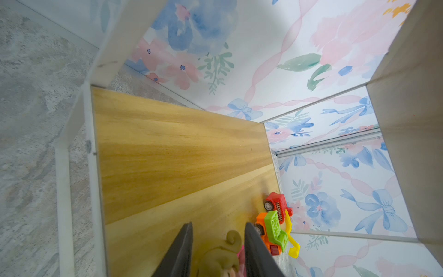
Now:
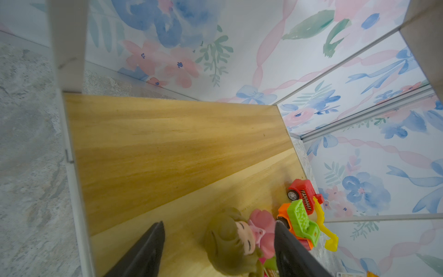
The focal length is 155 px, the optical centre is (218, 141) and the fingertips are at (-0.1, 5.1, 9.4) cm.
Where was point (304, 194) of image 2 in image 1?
[278, 206]
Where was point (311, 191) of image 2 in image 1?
[284, 204]
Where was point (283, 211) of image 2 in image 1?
[260, 219]
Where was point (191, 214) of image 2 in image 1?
[188, 213]
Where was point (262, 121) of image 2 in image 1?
[251, 137]
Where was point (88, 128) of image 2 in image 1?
[111, 123]
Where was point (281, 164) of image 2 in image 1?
[262, 177]
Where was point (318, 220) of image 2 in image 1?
[286, 230]
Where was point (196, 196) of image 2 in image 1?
[193, 197]
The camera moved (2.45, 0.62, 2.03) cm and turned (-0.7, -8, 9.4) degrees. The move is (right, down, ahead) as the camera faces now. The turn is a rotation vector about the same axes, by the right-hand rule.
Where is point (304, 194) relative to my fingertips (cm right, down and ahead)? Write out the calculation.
In image 1: (278, 206)
Lens distortion: small, but non-square pixels can throw off triangulation
Depth ≈ 20.1 cm
Right of the camera ≈ 11.3 cm
Down from the camera ≈ 6.4 cm
Offset = (right, down, depth) − fingertips = (11.3, 6.4, 20.1) − (-0.1, 5.1, 9.4) = (11.4, 1.3, 10.7) cm
Is that point where the fingertips would close? no
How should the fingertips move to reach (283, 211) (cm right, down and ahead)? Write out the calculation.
In image 1: (260, 219)
Lens distortion: small, but non-square pixels can throw off triangulation
Depth ≈ 17.4 cm
Right of the camera ≈ 7.4 cm
Down from the camera ≈ 7.3 cm
Offset = (right, down, depth) − fingertips = (7.4, 7.3, 17.4) − (-0.1, 5.1, 9.4) = (7.5, 2.2, 8.0) cm
Is that point where the fingertips would close? no
